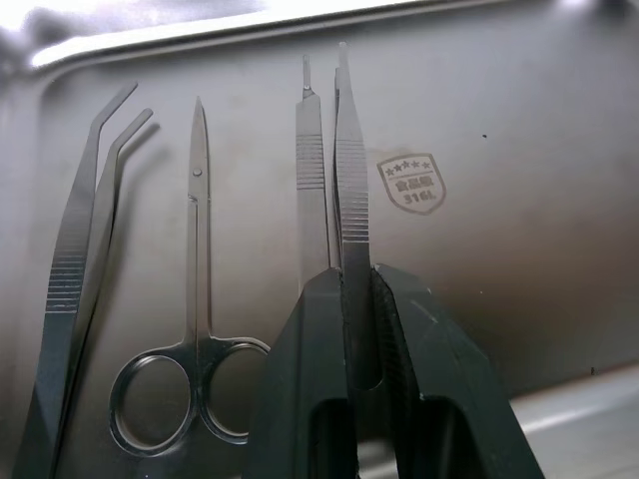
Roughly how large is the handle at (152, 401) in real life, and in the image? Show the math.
Actual size ≈ 2.5 cm
Edge pixels: (152, 350), (152, 456)
Apparent size = 456 − 350 = 106 px
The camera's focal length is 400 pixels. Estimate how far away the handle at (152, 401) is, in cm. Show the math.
Depth = focal length × actual size ÷ apparent size = 400 × 2.5 ÷ 106 = 9.4 cm
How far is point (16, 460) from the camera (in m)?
0.09
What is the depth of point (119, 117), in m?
0.13
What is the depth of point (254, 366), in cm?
10.1
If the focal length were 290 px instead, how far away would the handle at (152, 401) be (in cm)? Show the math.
Depth = focal length × actual size ÷ apparent size = 290 × 2.5 ÷ 106 = 6.8 cm
